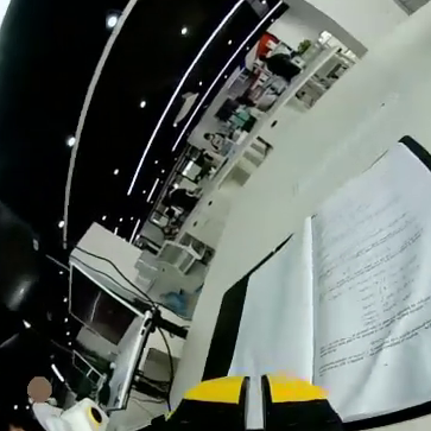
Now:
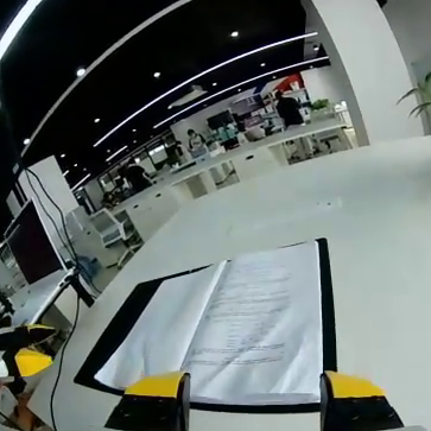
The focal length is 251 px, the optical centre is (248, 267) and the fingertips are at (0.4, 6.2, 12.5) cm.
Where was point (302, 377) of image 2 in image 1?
out of view
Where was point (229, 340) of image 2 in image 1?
[365, 314]
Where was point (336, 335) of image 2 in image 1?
out of view
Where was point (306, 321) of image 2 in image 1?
out of view
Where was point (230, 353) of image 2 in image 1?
[376, 332]
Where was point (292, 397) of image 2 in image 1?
out of view
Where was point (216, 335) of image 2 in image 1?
[344, 315]
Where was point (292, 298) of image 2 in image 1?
[420, 218]
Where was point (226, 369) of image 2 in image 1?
[380, 359]
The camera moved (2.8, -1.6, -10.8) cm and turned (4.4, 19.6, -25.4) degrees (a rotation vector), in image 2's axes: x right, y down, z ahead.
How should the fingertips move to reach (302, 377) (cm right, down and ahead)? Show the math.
Match in image 1: out of view, so can't triangulate
Depth: about 23.0 cm
Right of the camera: about 5.4 cm
Down from the camera: about 11.0 cm
Offset = (right, down, depth) - fingertips = (5.4, 11.0, 23.0) - (0.4, 6.2, 12.5) = (5.0, 4.8, 10.5) cm
Would closing now pinch that exact spot? no
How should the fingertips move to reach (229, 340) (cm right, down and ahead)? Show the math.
Match in image 1: (365, 314)
Lens distortion: too large to triangulate
Depth: about 32.0 cm
Right of the camera: about -2.5 cm
Down from the camera: about 9.6 cm
Offset = (right, down, depth) - fingertips = (-2.5, 9.6, 32.0) - (0.4, 6.2, 12.5) = (-2.9, 3.4, 19.5) cm
Would closing now pinch that exact spot? no
